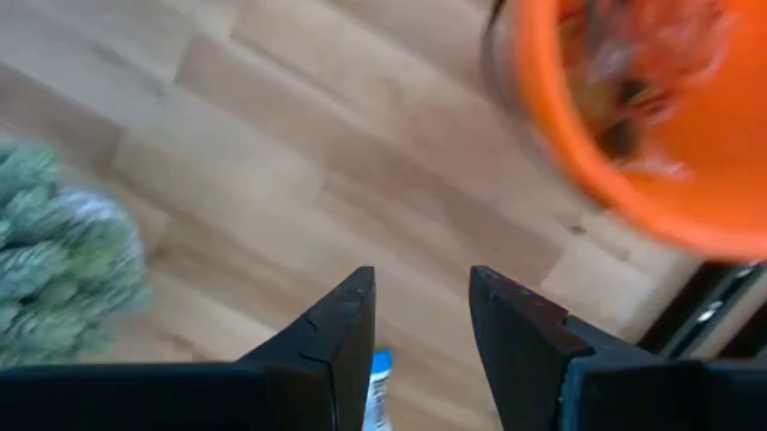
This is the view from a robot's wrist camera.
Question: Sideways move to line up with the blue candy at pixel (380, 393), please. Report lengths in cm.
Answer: Relative to the jaws, the side-to-side position of the blue candy at pixel (380, 393) is 1.9 centimetres to the left.

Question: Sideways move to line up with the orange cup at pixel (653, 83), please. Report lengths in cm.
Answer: Relative to the jaws, the side-to-side position of the orange cup at pixel (653, 83) is 14.5 centimetres to the right.

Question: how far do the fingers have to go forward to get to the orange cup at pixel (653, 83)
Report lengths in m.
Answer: The axial distance from the jaws to the orange cup at pixel (653, 83) is 0.148 metres.

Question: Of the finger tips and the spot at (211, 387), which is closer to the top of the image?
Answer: The finger tips are closer to the top edge than the spot at (211, 387).

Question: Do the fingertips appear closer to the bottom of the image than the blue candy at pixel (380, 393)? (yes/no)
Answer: No.

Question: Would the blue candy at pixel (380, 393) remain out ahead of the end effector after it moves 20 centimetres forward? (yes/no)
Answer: no

